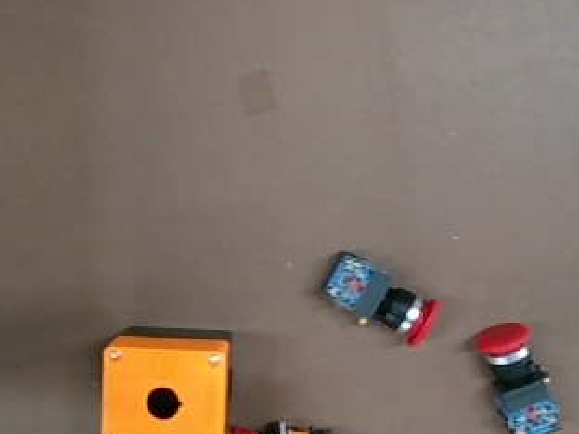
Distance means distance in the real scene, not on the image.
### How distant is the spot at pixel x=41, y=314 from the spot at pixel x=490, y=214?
Roughly 33.3 centimetres in a straight line.

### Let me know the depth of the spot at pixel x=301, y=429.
Its depth is about 52.0 centimetres.

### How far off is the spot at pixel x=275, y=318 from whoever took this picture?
52.2 centimetres from the camera.

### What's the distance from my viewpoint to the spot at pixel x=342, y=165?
It's roughly 51.5 centimetres from the lens.

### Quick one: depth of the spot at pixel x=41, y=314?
Close to 52.2 centimetres.

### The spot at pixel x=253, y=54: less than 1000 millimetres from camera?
Yep

